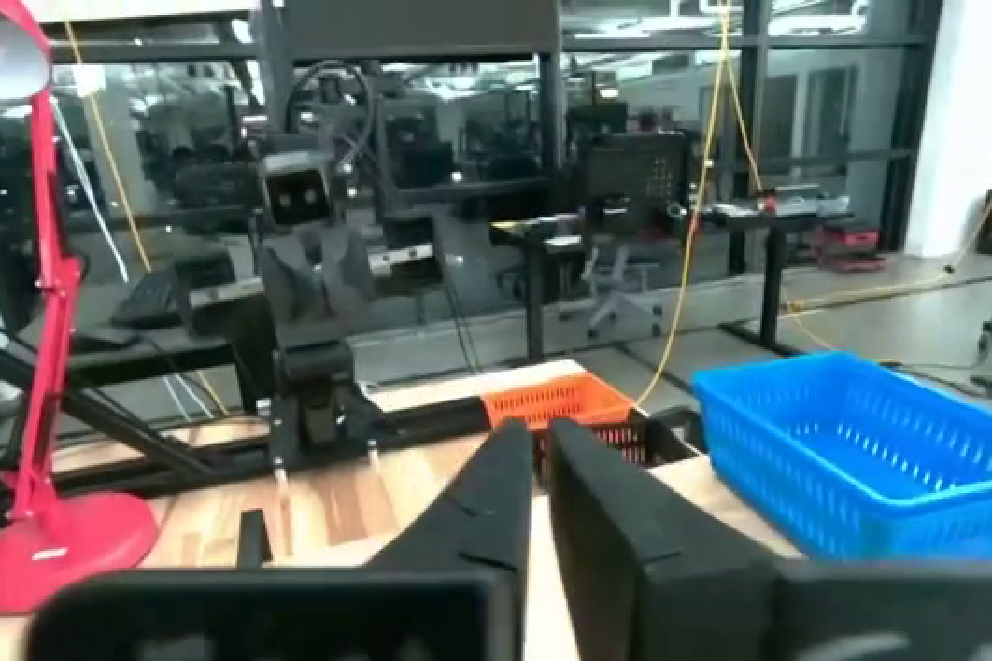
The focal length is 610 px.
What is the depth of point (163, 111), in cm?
332.7
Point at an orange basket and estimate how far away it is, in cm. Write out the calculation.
Position in the image: (578, 398)
Edges: (487, 409), (623, 395)
Span in the image = √((623 - 487)² + (409 - 395)²) = 137 px
Real span ≈ 17.3 cm
Distance = focal length × real span / span in the image = 610 × 17.3 / 137 = 77.0 cm
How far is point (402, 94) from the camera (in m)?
3.62
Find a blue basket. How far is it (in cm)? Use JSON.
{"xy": [886, 473], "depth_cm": 35.7}
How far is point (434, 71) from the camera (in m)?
3.63
